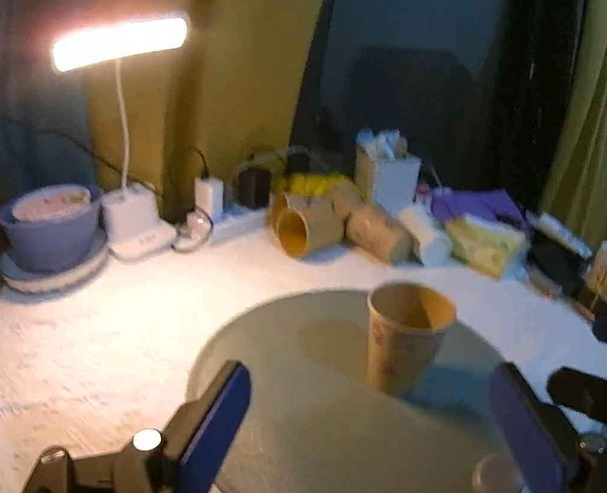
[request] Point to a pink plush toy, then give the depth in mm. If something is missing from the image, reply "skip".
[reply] skip
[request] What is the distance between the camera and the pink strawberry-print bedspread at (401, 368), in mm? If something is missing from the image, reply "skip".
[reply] skip
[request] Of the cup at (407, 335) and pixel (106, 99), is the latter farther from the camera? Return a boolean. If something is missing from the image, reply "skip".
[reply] true
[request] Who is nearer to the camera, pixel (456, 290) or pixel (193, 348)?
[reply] pixel (193, 348)
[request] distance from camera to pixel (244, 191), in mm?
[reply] 599 millimeters
